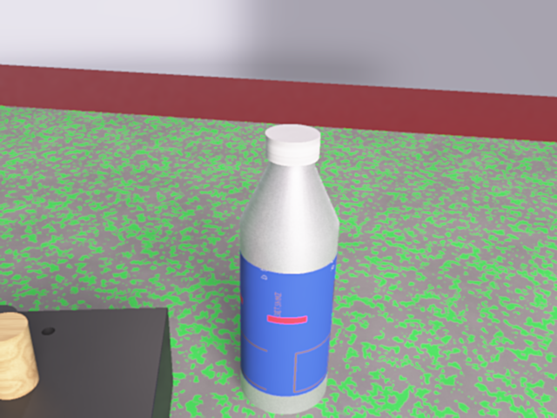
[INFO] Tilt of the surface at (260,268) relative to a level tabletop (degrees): 89
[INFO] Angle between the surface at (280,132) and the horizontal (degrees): 0
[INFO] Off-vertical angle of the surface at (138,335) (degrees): 90
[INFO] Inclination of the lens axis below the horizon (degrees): 27
